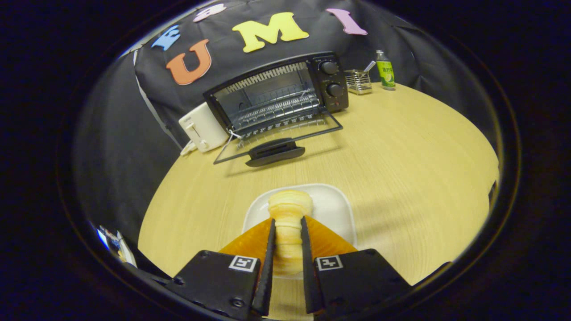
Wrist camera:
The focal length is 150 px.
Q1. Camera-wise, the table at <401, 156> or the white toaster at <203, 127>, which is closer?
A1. table

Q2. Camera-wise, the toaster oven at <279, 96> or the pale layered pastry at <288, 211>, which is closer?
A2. pale layered pastry

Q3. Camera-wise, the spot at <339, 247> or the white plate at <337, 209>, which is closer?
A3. spot at <339, 247>

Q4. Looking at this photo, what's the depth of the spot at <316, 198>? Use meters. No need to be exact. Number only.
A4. 0.19

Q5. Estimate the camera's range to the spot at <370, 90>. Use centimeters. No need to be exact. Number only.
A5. 37

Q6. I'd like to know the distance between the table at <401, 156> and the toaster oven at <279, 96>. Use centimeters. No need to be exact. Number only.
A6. 44

